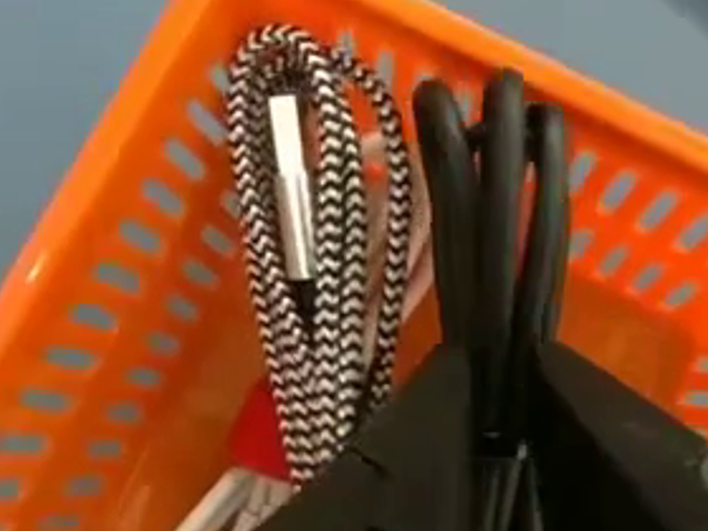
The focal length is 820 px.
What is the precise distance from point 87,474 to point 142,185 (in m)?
0.055

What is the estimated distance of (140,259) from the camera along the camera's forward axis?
13.6 centimetres

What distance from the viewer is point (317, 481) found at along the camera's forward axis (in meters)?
0.070

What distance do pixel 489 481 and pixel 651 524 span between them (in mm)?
32

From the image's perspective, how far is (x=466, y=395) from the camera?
89 millimetres

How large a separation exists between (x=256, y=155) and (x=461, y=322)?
0.041 m

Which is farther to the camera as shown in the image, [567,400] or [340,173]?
[340,173]

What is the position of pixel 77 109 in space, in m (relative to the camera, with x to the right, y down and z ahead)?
(-0.058, -0.033, 0.179)

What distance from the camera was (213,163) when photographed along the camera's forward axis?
137 mm

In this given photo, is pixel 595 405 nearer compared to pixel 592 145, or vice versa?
pixel 595 405

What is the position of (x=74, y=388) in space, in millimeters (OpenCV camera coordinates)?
(-44, 19, 136)

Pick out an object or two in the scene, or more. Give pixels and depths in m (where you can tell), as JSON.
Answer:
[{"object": "silver-grey braided cable", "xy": [307, 241]}, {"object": "tray", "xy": [390, 13], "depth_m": 0.119}, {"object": "black USB-C cable", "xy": [494, 178]}]

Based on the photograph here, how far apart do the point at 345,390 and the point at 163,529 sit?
6.3 centimetres

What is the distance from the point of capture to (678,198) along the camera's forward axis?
0.404ft

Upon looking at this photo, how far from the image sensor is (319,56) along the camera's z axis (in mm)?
119

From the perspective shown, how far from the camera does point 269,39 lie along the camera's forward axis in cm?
12.2

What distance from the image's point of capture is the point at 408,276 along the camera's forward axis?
12.2 centimetres

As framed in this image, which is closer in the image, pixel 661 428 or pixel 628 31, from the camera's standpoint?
pixel 661 428
